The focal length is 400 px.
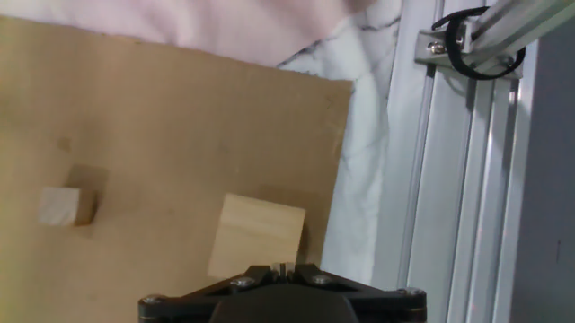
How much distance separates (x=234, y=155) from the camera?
362 millimetres

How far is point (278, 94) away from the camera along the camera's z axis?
1.211ft

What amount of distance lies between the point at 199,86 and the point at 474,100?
255mm

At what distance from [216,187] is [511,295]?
0.279 meters

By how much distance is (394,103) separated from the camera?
14.82 inches

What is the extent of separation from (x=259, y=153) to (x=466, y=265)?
8.27 inches

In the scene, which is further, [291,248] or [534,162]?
[534,162]

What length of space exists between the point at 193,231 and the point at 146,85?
0.138 metres

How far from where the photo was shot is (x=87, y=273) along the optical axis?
1.141 ft

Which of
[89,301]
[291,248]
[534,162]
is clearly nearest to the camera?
[291,248]

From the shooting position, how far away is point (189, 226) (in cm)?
35.4

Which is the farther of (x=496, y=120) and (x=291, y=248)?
(x=496, y=120)

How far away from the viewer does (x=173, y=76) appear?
1.209 feet

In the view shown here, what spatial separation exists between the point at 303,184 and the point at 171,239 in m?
0.124

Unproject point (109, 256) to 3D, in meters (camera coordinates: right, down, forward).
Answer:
(-0.155, 0.084, 0.350)

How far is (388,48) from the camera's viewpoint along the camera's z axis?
381 mm

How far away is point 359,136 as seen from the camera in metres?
0.368

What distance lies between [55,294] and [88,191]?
0.093m

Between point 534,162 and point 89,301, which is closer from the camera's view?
point 89,301

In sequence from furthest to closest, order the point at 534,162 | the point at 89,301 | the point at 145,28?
the point at 534,162
the point at 145,28
the point at 89,301

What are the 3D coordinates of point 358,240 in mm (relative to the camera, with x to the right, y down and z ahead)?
(61, 73, 361)

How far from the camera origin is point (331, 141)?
1.202 feet

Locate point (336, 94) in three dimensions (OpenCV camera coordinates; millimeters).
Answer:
(42, -58, 371)
